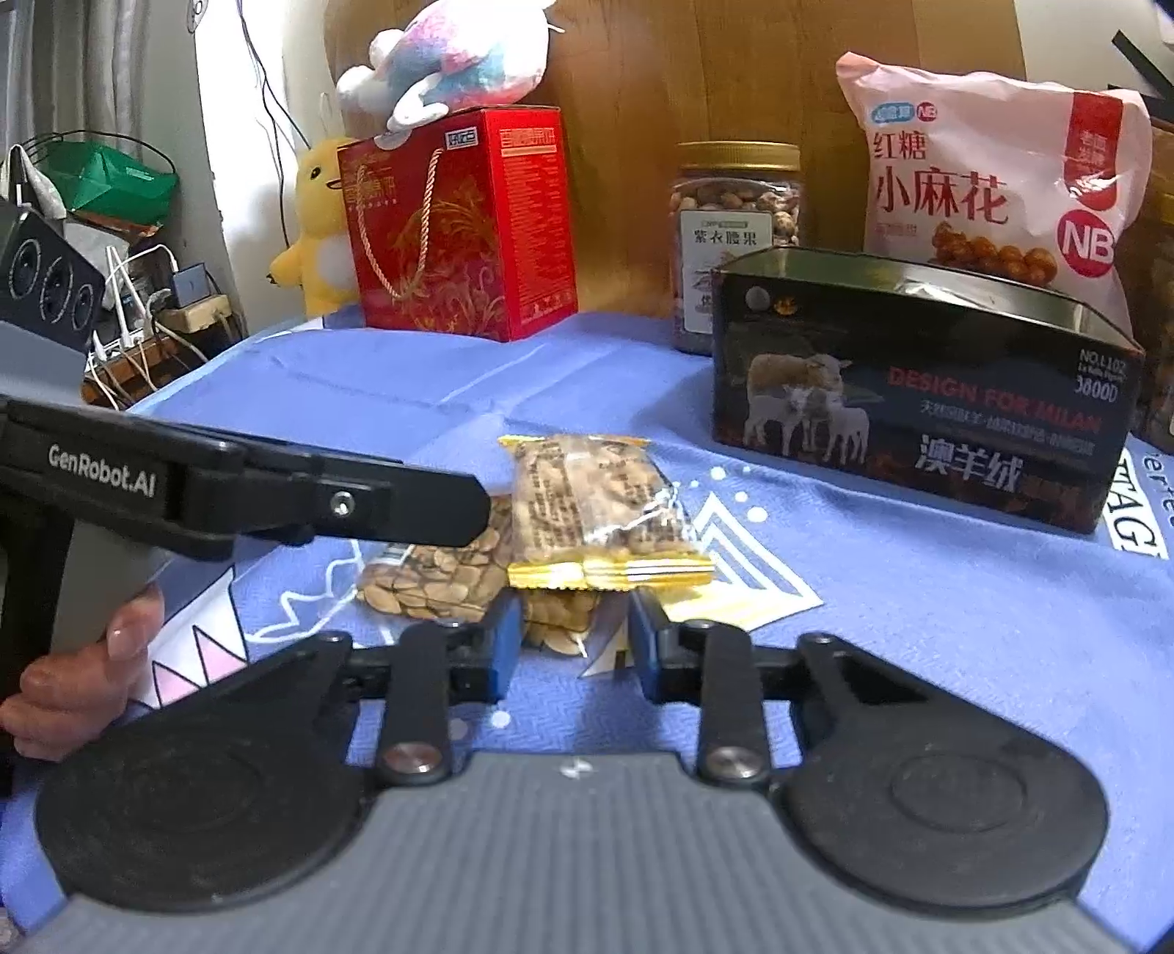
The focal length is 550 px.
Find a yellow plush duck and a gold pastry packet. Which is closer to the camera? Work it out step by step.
Yellow plush duck: pixel (320, 263), depth ≈ 51.9 cm
Gold pastry packet: pixel (601, 518), depth ≈ 14.8 cm
Comparison: 14.8 < 51.9
Closer to the camera: gold pastry packet
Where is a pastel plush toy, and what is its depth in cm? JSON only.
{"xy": [467, 54], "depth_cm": 31.1}
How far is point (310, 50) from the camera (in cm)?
53.0
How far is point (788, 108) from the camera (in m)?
0.325
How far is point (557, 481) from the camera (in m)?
0.163
